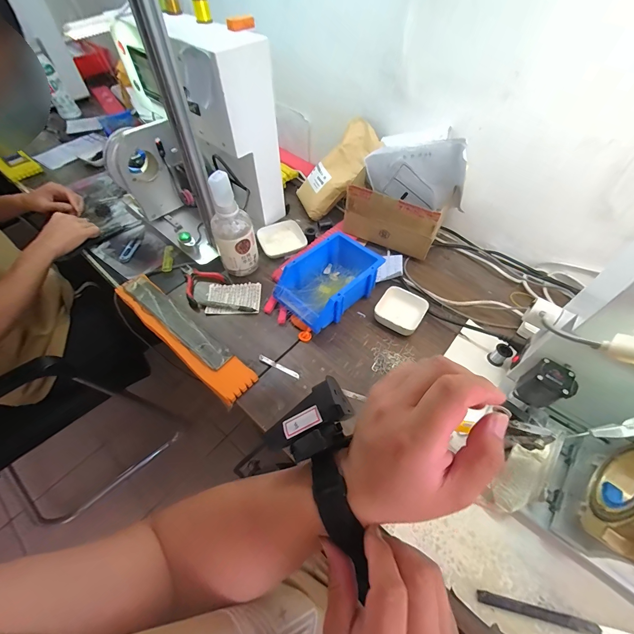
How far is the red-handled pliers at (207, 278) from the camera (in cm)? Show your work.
Edge pixels: (185, 282), (229, 282)
Physical size across the line of sight ≈ 9.0 cm
Apparent size = 229 − 185 = 44 px
Focal length ≈ 310 px
Distance from the camera = focal length × physical size ÷ apparent size = 310 × 9.0 ÷ 44 = 63.4 cm
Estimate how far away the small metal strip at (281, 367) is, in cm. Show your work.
Edge pixels: (258, 357), (299, 377)
Physical size across the line of sight ≈ 7.9 cm
Apparent size = √((299 − 258)² + (377 − 357)²) = 46 px
Distance from the camera = focal length × physical size ÷ apparent size = 310 × 7.9 ÷ 46 = 53.2 cm
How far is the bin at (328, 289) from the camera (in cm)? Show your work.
Edge pixels: (285, 318), (367, 248)
Physical size across the line of sight ≈ 20.8 cm
Apparent size = √((367 − 285)² + (318 − 248)²) = 108 px
Distance from the camera = focal length × physical size ÷ apparent size = 310 × 20.8 ÷ 108 = 59.7 cm
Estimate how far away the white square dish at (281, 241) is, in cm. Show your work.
Edge pixels: (260, 247), (303, 232)
Physical size across the line of sight ≈ 10.3 cm
Apparent size = √((303 − 260)² + (247 − 232)²) = 46 px
Distance from the camera = focal length × physical size ÷ apparent size = 310 × 10.3 ÷ 46 = 69.4 cm
